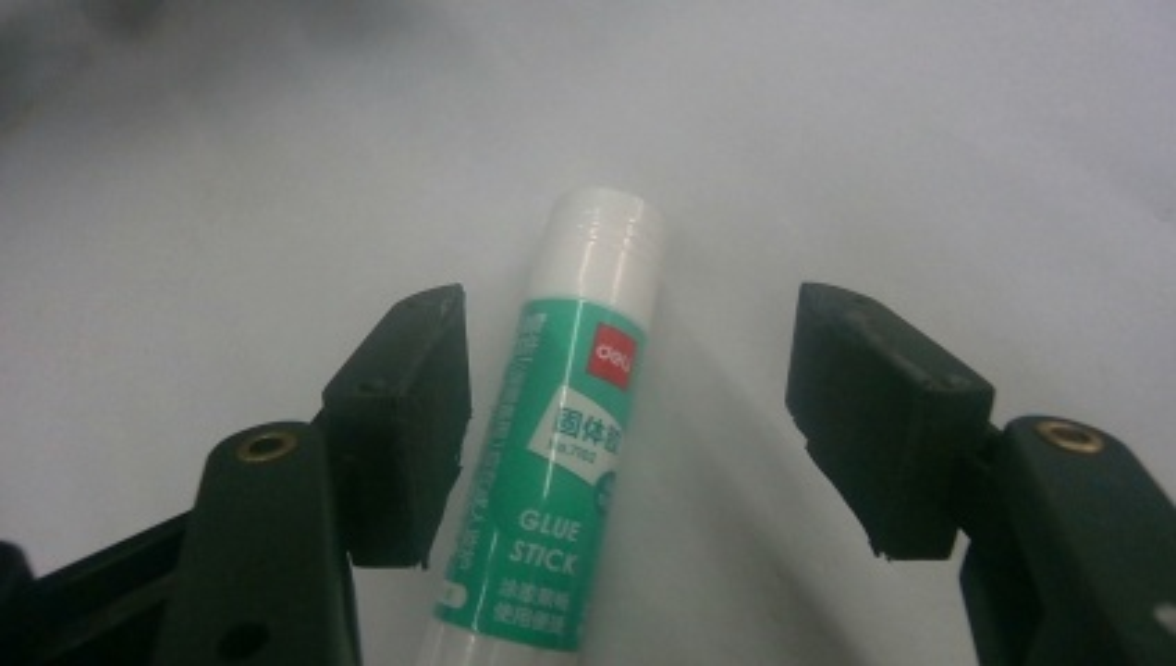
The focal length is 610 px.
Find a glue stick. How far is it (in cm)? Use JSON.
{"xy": [511, 606], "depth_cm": 9.1}
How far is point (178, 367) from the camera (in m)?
0.138
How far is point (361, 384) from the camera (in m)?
0.072
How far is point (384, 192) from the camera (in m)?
0.154
